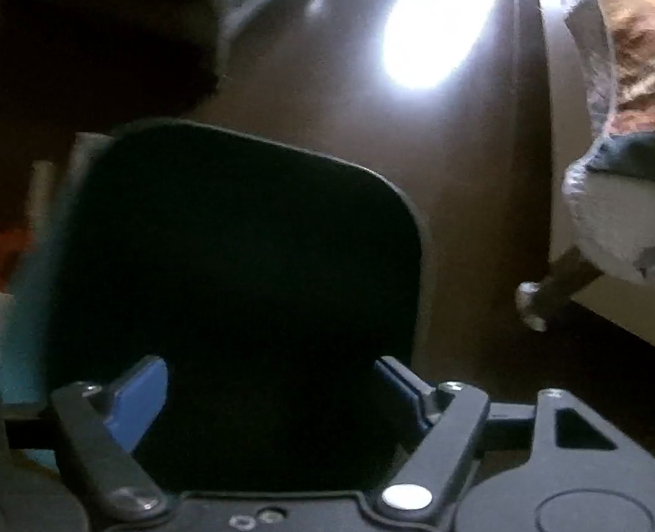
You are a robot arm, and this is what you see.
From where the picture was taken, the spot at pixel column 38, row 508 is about 1.8 inches away.
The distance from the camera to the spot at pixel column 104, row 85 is 25.8 inches.
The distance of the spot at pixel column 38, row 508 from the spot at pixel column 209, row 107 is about 27.3 inches.
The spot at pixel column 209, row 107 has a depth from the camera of 26.3 inches.
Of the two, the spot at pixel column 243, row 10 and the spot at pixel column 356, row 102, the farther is the spot at pixel column 356, row 102.
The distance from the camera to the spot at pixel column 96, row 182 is 10.2 inches.
